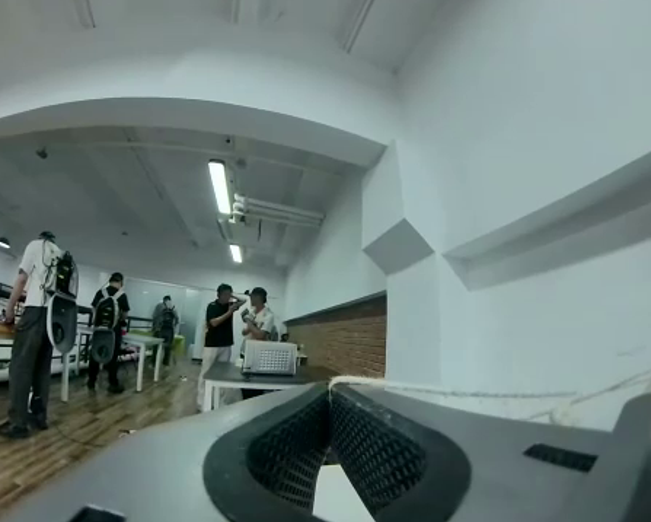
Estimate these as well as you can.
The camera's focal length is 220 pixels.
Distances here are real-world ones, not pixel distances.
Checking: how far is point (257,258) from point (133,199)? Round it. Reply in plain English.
The estimated distance from point (133,199) to point (257,258) is 3.4 meters.
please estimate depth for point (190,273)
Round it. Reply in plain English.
The image puts point (190,273) at a depth of 5.4 meters.
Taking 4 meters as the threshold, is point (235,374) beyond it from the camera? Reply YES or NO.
NO
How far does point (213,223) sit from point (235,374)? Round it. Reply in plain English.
As the crow flies, point (235,374) to point (213,223) is 4.0 meters.
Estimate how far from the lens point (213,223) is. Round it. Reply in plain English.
As far as I can tell, point (213,223) is 4.8 meters from the camera.
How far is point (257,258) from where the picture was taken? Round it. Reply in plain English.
The camera sees point (257,258) at a depth of 6.0 meters.
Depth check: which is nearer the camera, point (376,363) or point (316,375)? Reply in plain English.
Of point (376,363) and point (316,375), the lower depth value goes to point (376,363).
